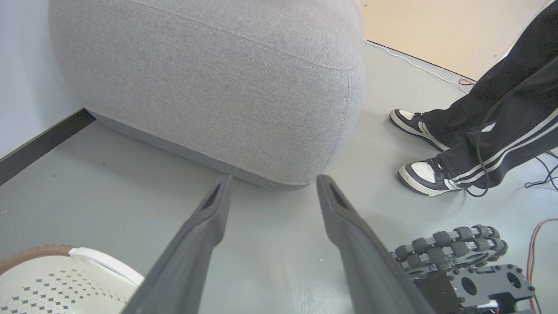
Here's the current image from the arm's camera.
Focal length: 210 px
Operator: Report the point-to-point distance between the grey seat at (209, 87) and the spot at (49, 39).
Robot: ~35.8 cm
Operator: Which has the larger depth value, the spot at (283, 28) or the spot at (198, 189)?
Robot: The spot at (198, 189).
Operator: I want to know how far the spot at (49, 39) is from the camera.
Robot: Roughly 36.7 cm.
Operator: Report the depth difference of the spot at (70, 97) with respect to the spot at (253, 85).
Robot: The spot at (70, 97) sits 16.9 cm further back.
Operator: Please report the distance between the lens and the grey seat at (209, 87).
Robot: It's 29.7 cm away.
Operator: What's the distance to the spot at (262, 200) from the camera position?
Robot: Looks like 48.6 cm.
